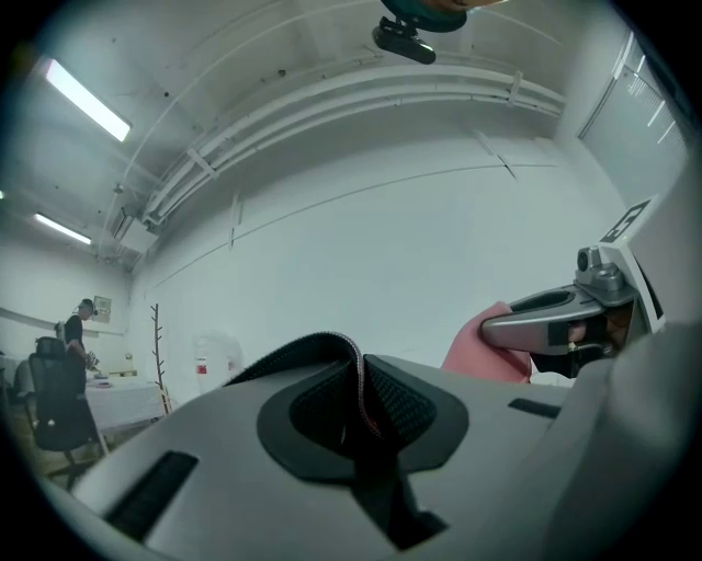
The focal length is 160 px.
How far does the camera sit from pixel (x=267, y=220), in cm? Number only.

123.7

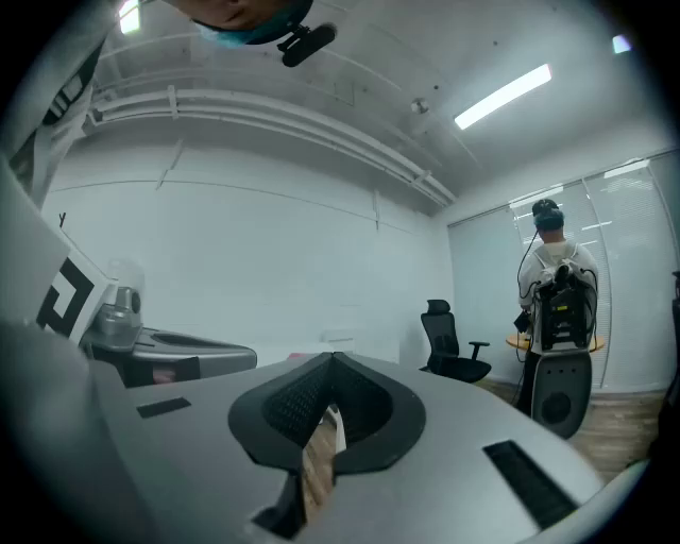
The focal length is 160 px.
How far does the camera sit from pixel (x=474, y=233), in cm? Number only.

195.2

